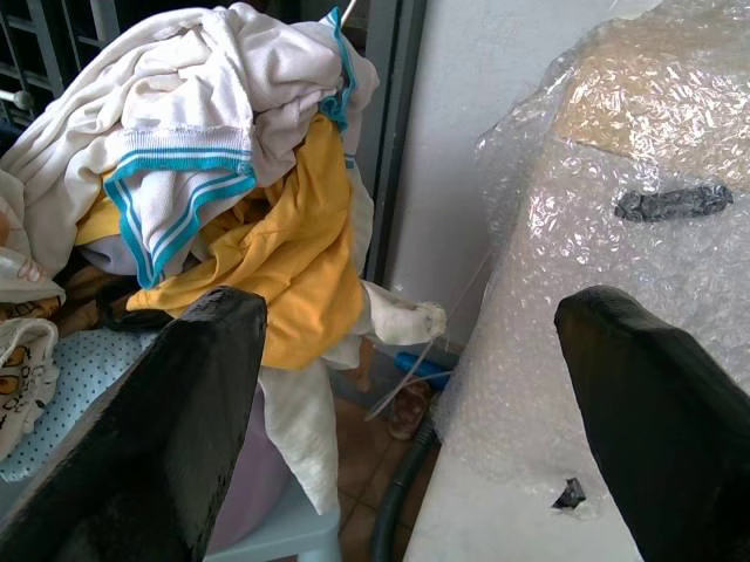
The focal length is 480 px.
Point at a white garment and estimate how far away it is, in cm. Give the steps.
Position in the image: (202, 96)
Opposite edges: (30, 237), (332, 24)
Apparent span = sqrt((332 - 30)^2 + (237 - 24)^2) = 370 px
True span ≈ 24.4 cm
Depth = focal length * true span / apparent span = 480 * 24.4 / 370 = 31.7 cm
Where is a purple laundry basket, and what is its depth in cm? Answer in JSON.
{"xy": [261, 471], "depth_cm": 45.4}
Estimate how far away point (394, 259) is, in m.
1.053
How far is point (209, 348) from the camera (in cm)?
7.0
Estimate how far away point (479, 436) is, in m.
0.397
